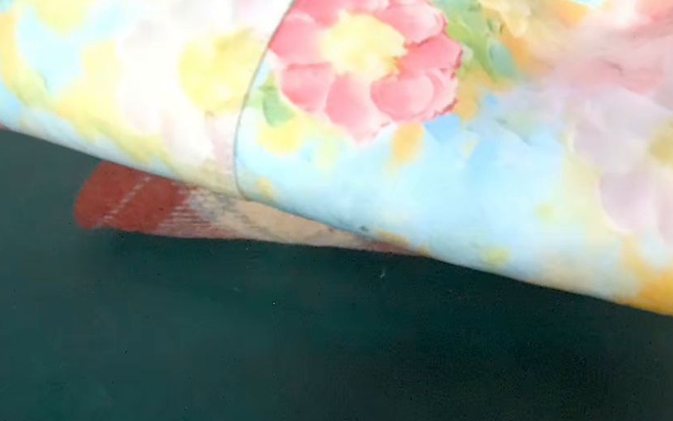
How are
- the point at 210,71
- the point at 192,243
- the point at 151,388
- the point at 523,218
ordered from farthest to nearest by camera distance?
the point at 192,243
the point at 151,388
the point at 210,71
the point at 523,218

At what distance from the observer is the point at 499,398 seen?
0.156 m

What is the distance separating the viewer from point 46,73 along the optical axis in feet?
0.501

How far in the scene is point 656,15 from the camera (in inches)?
5.89

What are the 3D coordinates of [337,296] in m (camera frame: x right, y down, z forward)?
(0.002, 0.026, 0.179)

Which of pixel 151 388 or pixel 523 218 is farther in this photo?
pixel 151 388

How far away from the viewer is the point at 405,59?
0.133 meters

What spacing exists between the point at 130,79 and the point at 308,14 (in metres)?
0.047

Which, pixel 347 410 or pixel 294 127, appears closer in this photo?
pixel 294 127

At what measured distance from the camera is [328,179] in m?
0.131

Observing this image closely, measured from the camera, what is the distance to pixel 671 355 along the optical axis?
15.7 cm

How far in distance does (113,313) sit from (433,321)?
10.1cm

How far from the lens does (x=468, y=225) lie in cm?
12.3

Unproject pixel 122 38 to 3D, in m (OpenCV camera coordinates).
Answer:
(-0.054, -0.041, 0.147)

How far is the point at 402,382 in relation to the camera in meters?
0.161

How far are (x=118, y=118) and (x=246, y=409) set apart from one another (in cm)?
8.2

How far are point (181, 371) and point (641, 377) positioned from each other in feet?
0.447

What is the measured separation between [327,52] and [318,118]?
17 mm

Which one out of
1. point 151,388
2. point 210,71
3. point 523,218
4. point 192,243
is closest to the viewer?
point 523,218

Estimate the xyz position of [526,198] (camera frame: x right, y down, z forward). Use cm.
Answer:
(4.3, -0.2, 11.9)

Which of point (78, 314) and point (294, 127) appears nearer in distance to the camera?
point (294, 127)

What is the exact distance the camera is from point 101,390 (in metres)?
0.169

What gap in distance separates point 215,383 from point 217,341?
0.012 metres
